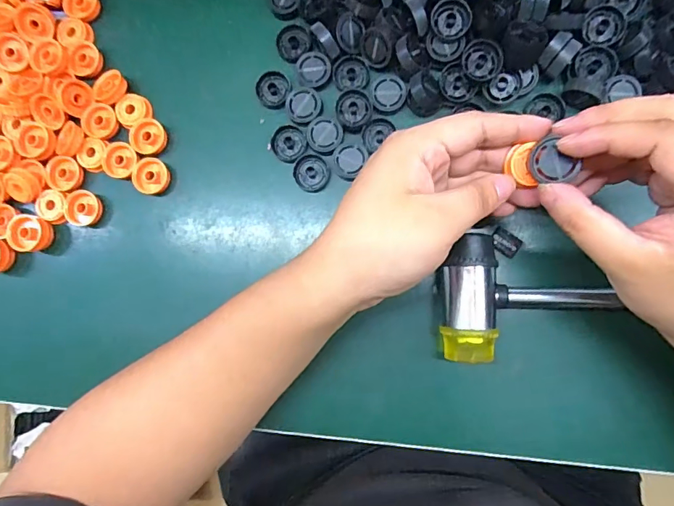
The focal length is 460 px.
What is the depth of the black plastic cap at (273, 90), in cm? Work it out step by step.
Edges: (273, 70), (273, 109)
Actual size: about 2.8 cm
Size in pixels = 109 - 70 = 39 px
Distance from the camera = focal length * actual size / size in pixels = 460 * 2.8 / 39 = 33.0 cm
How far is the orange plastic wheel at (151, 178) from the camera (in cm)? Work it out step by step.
Edges: (130, 176), (171, 176)
Actual size: about 3.0 cm
Size in pixels = 171 - 130 = 41 px
Distance from the camera = focal length * actual size / size in pixels = 460 * 3.0 / 41 = 33.7 cm
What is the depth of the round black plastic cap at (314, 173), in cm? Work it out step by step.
Edges: (311, 154), (311, 192)
Actual size: about 2.7 cm
Size in pixels = 192 - 154 = 38 px
Distance from the camera = focal length * actual size / size in pixels = 460 * 2.7 / 38 = 32.7 cm
